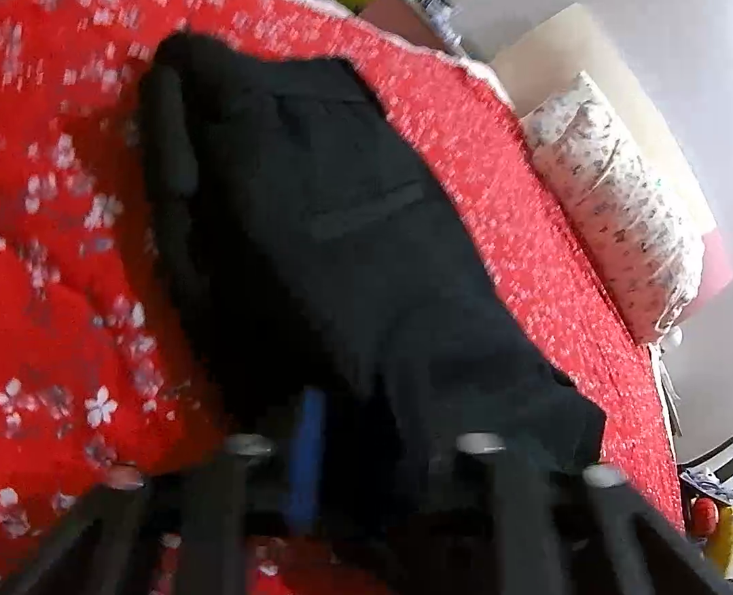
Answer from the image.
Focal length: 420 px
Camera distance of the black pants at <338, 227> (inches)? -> 5.9 in
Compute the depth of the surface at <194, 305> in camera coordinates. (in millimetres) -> 110 mm
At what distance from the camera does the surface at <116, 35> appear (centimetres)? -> 12.5 cm
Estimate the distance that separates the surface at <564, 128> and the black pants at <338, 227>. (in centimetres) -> 116.9 cm
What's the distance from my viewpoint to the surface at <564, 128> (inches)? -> 41.3 in
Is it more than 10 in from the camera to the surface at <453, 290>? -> No
